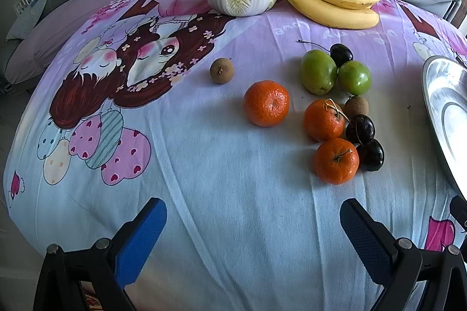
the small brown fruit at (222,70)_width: 2.5 centimeters
